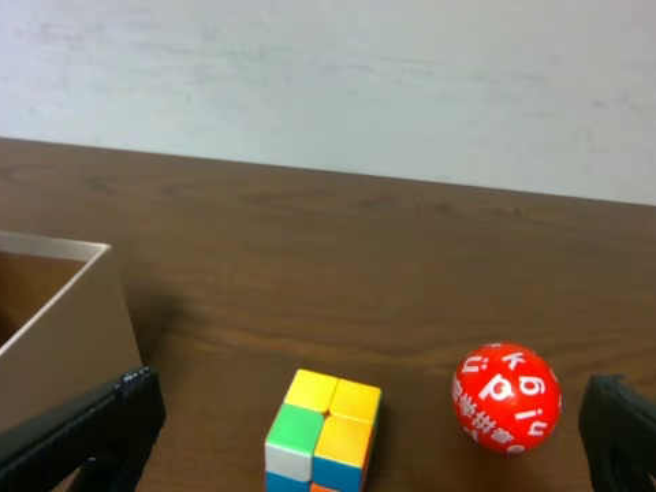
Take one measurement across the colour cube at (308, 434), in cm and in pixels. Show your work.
Real size: about 4.9 cm
Edge pixels: (271, 427), (370, 446)
Size in pixels = sqrt((370 - 271)^2 + (446 - 427)^2) = 101 px
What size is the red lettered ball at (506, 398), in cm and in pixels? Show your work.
Real size: about 6.0 cm
Edge pixels: (506, 343), (506, 451)
Size in pixels = 451 - 343 = 108 px
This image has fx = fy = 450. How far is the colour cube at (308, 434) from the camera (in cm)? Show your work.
Depth = focal length * real size / size in pixels = 450 * 4.9 / 101 = 21.8 cm
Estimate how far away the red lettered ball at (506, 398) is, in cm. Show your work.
Depth = focal length * real size / size in pixels = 450 * 6.0 / 108 = 25.0 cm
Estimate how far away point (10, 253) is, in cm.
23.2
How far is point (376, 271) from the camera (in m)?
0.423
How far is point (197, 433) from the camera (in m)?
0.265
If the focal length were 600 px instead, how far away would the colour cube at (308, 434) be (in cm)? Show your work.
Depth = focal length * real size / size in pixels = 600 * 4.9 / 101 = 29.1 cm
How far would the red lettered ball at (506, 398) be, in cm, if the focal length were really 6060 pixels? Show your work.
Depth = focal length * real size / size in pixels = 6060 * 6.0 / 108 = 336.7 cm
